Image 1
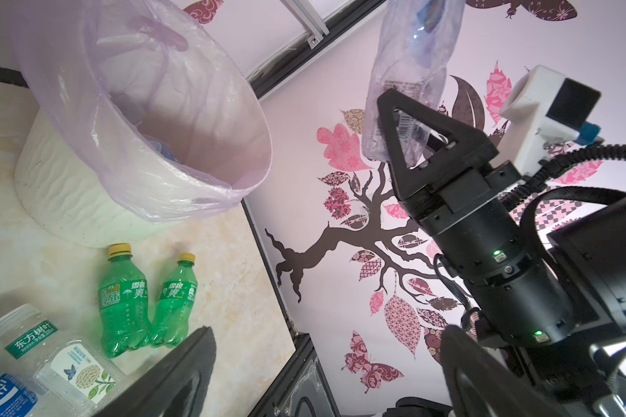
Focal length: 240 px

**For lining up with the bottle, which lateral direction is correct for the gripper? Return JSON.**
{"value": "left"}

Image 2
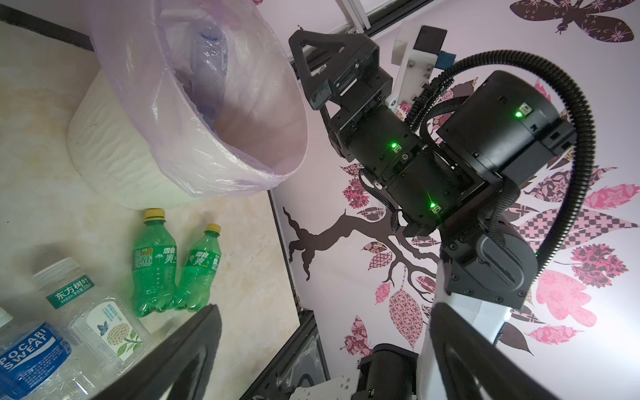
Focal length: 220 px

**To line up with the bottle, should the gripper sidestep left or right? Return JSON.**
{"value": "left"}

